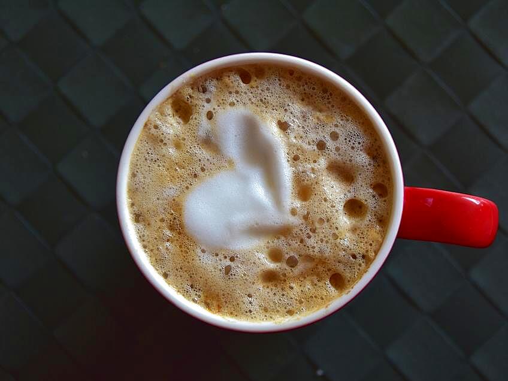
approx. length of the coffee cup at (x=401, y=223):
118 millimetres
object width the coffee cup at (x=401, y=223):
78 millimetres
Euclidean distance the coffee cup at (x=401, y=223) to the white foam heart at (x=242, y=186):
51 millimetres
